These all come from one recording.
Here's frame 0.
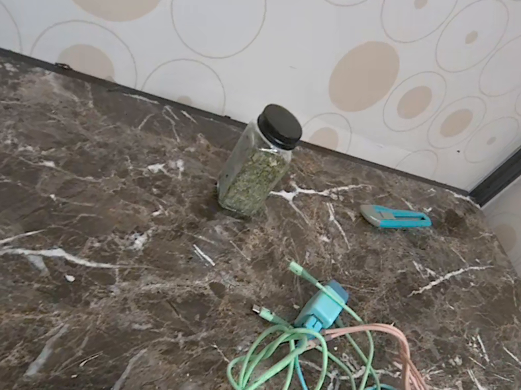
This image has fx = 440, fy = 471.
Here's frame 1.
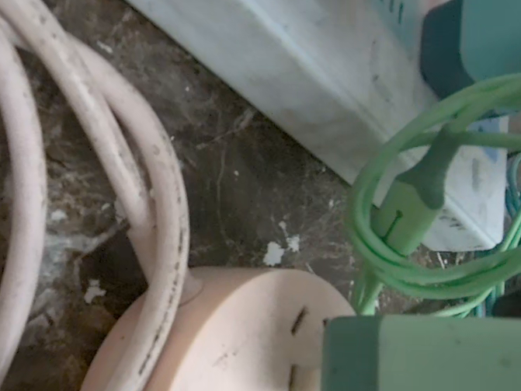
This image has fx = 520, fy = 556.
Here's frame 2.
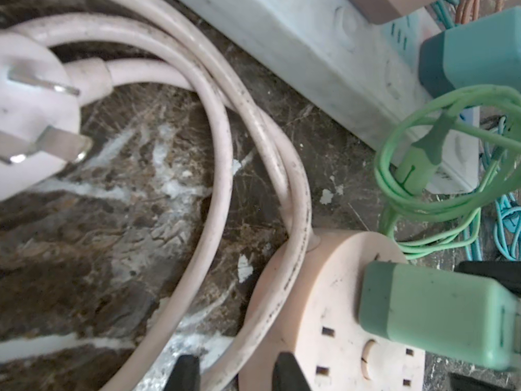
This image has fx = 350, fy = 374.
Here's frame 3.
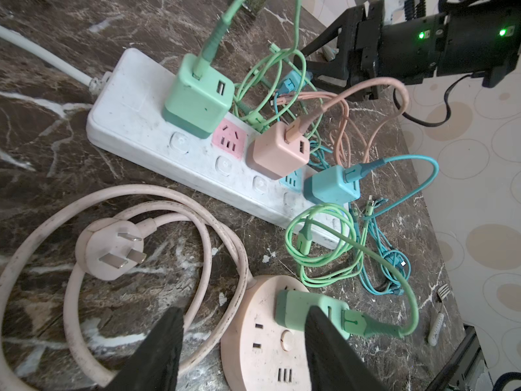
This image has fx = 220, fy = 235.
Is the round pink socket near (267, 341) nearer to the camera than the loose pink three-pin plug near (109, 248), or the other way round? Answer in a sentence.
I'd say the loose pink three-pin plug.
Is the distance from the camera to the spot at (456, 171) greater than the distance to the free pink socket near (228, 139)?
yes
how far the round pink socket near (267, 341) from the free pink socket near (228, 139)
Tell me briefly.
Approximately 16.6 cm.
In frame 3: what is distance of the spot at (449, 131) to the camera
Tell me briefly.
68.0 cm or so.
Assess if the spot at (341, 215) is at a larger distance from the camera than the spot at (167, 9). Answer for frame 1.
yes
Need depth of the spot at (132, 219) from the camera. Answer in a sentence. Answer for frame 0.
The camera is 41.0 cm from the spot at (132, 219).
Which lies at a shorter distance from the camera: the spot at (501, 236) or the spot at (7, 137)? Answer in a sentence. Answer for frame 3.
The spot at (7, 137) is nearer.
